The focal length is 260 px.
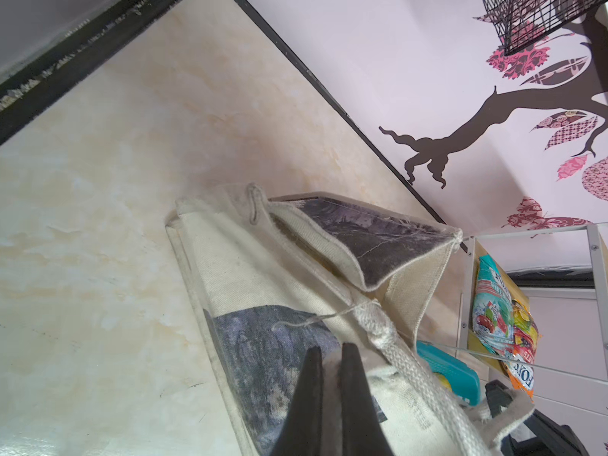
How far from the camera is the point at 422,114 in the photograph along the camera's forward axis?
0.527 metres

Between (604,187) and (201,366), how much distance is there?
2.720ft

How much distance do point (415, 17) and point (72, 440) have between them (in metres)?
0.673

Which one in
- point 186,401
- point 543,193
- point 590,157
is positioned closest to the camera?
point 186,401

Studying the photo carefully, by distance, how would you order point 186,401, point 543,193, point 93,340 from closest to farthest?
point 93,340 → point 186,401 → point 543,193

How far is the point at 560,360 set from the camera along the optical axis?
684 millimetres

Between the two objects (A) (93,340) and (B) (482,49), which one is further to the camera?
(B) (482,49)

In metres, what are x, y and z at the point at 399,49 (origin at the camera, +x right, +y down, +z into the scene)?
(0.176, -0.305, 0.442)

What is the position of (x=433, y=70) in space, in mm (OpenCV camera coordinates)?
(243, -275, 447)

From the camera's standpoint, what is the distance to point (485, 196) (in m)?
0.646

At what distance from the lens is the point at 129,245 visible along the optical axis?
1.077 ft

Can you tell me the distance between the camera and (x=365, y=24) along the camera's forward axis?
1.417ft

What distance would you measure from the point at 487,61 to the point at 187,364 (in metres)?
0.631

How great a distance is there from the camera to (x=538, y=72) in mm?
383

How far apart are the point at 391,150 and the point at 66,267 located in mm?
620

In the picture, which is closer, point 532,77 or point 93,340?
point 93,340

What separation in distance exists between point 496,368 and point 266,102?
24.62 inches

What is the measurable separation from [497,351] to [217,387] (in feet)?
1.474

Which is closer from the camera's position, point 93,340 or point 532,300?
point 93,340

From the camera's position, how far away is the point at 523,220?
65.9 centimetres

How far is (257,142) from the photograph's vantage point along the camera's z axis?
43.9cm

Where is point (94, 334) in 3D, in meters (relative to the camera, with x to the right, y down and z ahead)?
(-0.224, 0.107, 0.303)

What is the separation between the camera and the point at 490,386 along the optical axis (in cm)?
26.4
